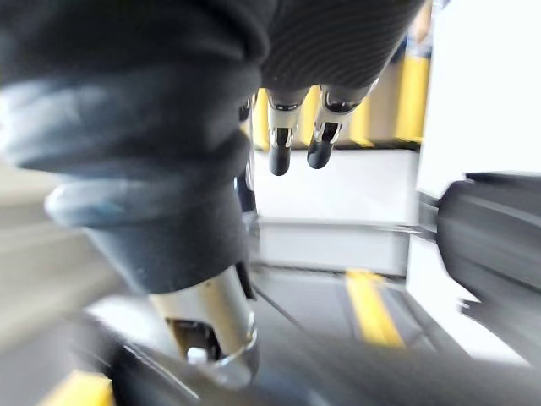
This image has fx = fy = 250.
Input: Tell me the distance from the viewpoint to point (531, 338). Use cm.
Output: That's 24 cm.
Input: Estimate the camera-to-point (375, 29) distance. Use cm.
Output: Estimated at 7 cm.
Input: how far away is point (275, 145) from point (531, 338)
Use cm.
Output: About 31 cm, straight-line.
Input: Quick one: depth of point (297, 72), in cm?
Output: 8 cm or so.
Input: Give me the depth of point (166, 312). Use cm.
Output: About 9 cm.
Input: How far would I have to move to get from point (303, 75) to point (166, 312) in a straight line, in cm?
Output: Somewhere around 9 cm.
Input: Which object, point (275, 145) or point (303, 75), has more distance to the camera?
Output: The more distant is point (275, 145).
